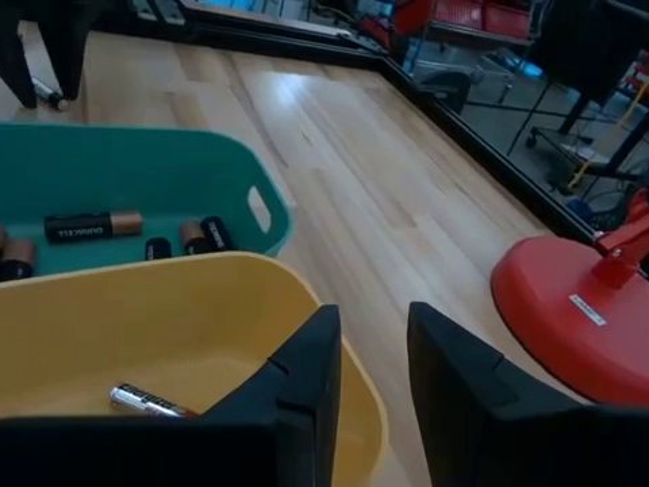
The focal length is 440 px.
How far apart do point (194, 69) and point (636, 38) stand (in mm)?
3190

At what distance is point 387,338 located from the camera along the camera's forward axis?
25.8 centimetres

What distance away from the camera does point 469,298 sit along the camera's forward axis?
1.017ft

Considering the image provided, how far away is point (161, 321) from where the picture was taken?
18.7cm

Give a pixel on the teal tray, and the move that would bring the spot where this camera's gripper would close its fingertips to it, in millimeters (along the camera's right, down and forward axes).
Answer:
(89, 149), offset (-135, -69, 124)

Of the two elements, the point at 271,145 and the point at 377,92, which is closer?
the point at 271,145

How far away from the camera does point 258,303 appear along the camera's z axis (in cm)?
20.1

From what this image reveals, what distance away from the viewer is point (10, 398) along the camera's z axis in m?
0.165

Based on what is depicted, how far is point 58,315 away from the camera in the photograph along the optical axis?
0.160m

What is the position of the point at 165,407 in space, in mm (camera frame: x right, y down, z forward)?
(-65, 67, 180)

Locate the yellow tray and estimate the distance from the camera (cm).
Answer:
(49,338), 16.3 cm

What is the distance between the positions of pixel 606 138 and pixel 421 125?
326.6 centimetres

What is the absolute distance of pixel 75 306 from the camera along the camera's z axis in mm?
161

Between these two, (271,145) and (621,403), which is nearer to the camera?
(621,403)

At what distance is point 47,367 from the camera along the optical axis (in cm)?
16.9

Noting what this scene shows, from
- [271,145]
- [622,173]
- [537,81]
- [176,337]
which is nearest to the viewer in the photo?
[176,337]

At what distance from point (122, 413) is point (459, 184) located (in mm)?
363

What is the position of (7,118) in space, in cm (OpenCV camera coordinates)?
(-22.5, -8.9, 30.9)

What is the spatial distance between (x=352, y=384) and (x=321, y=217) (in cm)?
18.5
